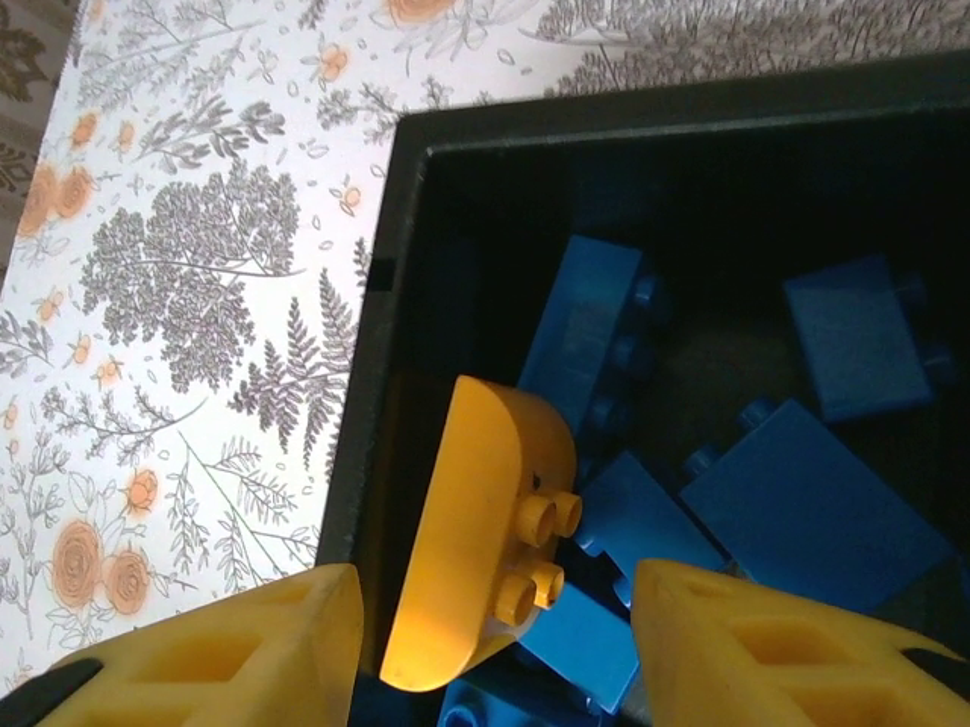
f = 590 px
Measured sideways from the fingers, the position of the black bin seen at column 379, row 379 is 0.9 in to the left.
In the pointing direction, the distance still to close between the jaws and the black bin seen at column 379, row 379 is 1.3 in.
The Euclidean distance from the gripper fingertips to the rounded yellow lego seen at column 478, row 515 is 0.7 in.
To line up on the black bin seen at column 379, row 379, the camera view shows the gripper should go up.
